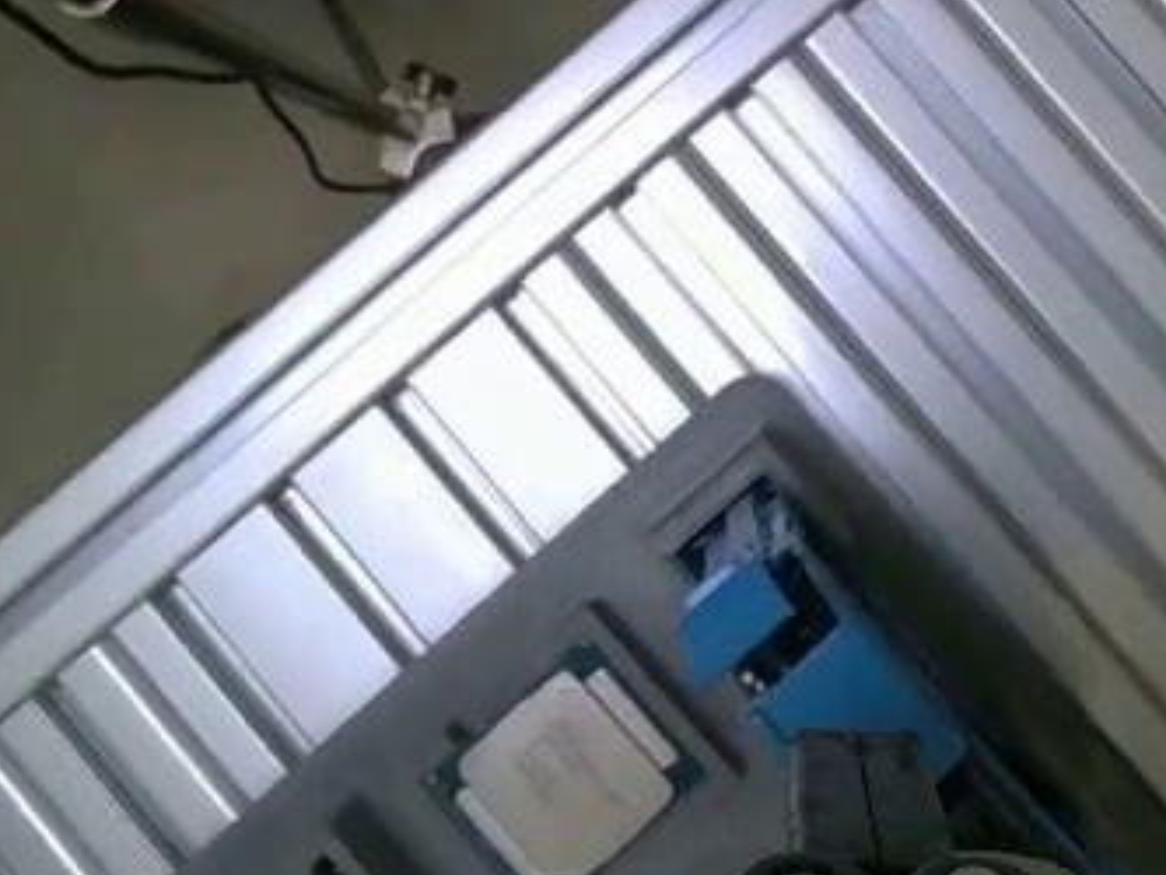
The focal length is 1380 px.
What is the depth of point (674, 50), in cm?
36.9
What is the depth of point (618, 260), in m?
0.362
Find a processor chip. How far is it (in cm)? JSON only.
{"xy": [568, 761], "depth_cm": 33.1}
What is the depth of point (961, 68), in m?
0.365
